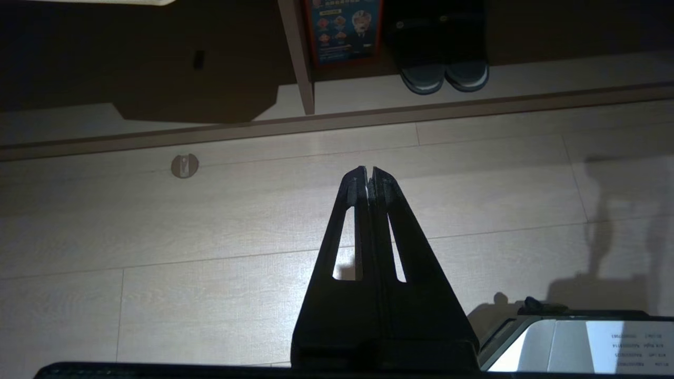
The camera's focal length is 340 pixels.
- How far is the shoe shelf seen at [553, 73] beyond the point at [327, 22] as seen from the camera?
- about 0.096 metres
- distance from camera to the point at [558, 126]?
- about 0.730 metres
- I'd like the distance from the camera to the point at [287, 113].
- about 0.675 metres
- Depth to the point at [48, 112], please.
- about 0.689 metres
- How far do you reckon the shoe shelf seen at [553, 73] is from the point at [200, 236]?
- about 0.776 metres
